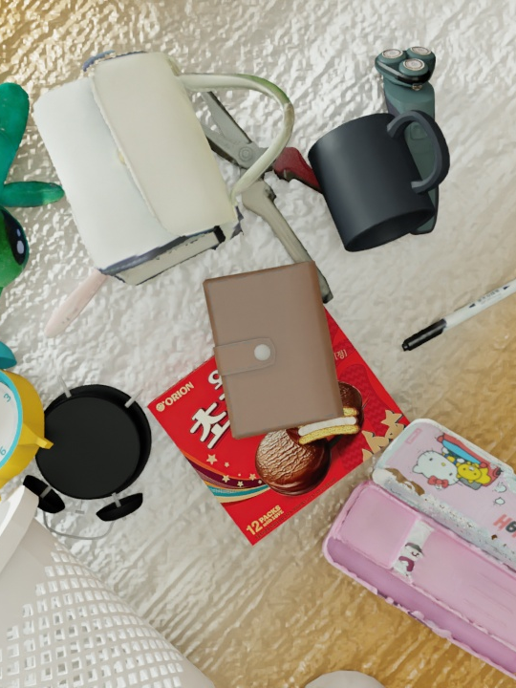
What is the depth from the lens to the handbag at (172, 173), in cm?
63.2
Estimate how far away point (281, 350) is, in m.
0.645
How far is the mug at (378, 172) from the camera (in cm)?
63.5
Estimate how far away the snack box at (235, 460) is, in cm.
67.9
